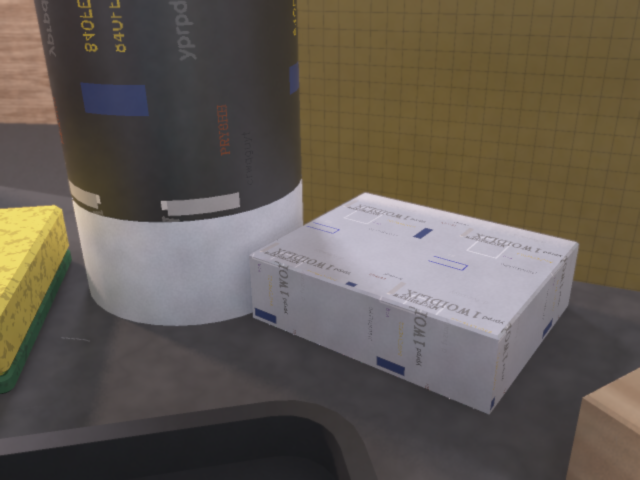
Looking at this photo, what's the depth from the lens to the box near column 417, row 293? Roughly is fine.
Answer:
7 in
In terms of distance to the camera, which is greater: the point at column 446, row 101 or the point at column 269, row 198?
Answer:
The point at column 446, row 101
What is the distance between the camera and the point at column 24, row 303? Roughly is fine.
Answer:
8 in
